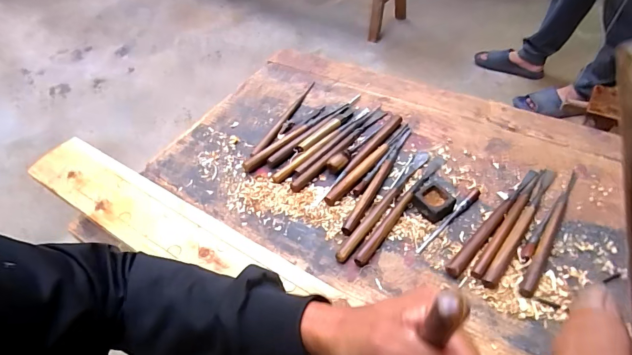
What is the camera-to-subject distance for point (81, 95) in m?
1.725

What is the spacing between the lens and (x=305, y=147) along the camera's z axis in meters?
0.680

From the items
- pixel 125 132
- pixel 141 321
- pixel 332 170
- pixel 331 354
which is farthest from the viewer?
pixel 125 132

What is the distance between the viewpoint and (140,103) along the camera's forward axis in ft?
5.301

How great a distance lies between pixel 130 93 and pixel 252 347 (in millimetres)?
1662

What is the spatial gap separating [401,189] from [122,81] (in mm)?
1611

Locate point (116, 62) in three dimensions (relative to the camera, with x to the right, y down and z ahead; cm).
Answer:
(-99.2, -57.5, 187.7)

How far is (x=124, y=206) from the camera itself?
0.584 meters

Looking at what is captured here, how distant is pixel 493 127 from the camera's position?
704 mm

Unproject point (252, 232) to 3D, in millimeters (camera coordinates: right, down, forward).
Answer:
(-97, 84, 574)

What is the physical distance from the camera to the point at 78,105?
168.1 cm

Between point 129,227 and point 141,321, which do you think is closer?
point 141,321

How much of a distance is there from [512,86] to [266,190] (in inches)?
55.60

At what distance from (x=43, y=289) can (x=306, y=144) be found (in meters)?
0.464

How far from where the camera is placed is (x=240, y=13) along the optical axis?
2.321 metres

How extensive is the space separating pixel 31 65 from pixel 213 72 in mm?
977

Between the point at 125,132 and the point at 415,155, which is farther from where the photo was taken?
the point at 125,132

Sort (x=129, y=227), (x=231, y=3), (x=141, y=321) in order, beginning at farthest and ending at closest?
(x=231, y=3)
(x=129, y=227)
(x=141, y=321)

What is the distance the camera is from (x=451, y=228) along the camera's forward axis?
1.841ft

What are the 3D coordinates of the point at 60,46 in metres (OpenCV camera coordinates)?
(-1.465, -0.754, 2.166)

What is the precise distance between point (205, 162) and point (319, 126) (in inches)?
8.74

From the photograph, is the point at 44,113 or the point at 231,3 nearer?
the point at 44,113

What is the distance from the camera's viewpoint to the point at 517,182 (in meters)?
0.606
